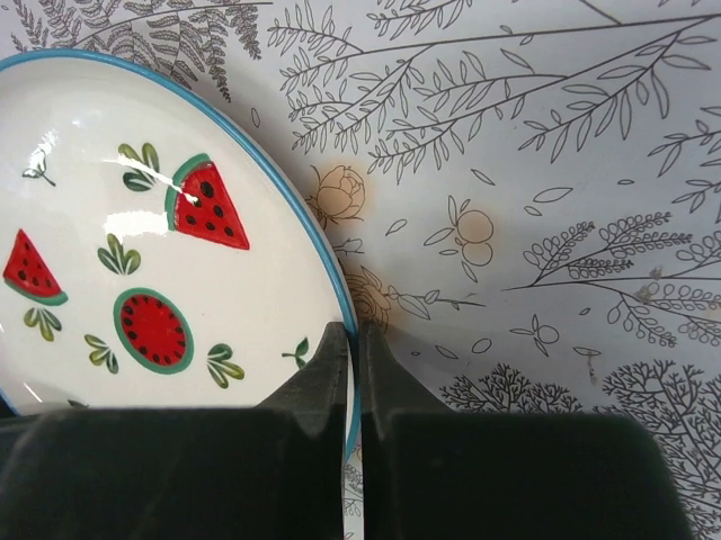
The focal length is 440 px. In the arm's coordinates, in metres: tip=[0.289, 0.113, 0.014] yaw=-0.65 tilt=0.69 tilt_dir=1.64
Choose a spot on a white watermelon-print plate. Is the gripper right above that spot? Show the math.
White watermelon-print plate: pixel (171, 275)
Where the gripper would land: (366, 323)
Error right in the image: about -0.077 m
Error up in the image: about 0.009 m
Image right, in the arm's axes = (cos(yaw), sin(yaw)) = (cos(-0.65), sin(-0.65)) = (0.796, -0.605)
Image up, in the arm's axes = (-sin(yaw), cos(yaw)) = (0.605, 0.796)
Move = error right * image right + error up * image up = -0.077 * (0.796, -0.605) + 0.009 * (0.605, 0.796) = (-0.056, 0.054) m
Goal = tip + move = (0.289, 0.113) + (-0.056, 0.054) = (0.233, 0.167) m
Length of the move = sqrt((-0.056)^2 + 0.054^2) = 0.078 m
Lined up (within 0.02 m)? 0.078 >= 0.02, so no
